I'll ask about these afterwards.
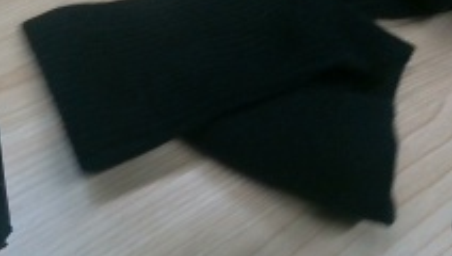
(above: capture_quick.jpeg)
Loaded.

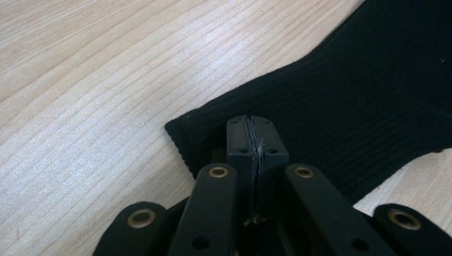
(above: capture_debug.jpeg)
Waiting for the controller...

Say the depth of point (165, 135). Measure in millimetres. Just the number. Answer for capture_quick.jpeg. 160
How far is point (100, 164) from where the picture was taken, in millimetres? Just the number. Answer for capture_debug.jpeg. 106
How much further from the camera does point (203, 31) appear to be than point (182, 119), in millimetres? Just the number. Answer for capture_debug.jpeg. 29
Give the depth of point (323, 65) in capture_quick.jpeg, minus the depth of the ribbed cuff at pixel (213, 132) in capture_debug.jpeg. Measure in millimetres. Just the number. 76
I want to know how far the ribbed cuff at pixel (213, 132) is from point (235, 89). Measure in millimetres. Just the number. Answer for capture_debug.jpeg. 32
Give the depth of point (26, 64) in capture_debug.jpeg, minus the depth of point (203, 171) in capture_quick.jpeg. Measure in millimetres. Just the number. -43
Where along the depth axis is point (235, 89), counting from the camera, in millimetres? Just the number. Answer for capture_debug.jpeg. 118
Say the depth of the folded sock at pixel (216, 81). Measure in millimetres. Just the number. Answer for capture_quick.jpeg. 169
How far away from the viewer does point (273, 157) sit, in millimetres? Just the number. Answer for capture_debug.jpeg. 77
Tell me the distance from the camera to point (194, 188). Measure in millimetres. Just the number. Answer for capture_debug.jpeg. 66
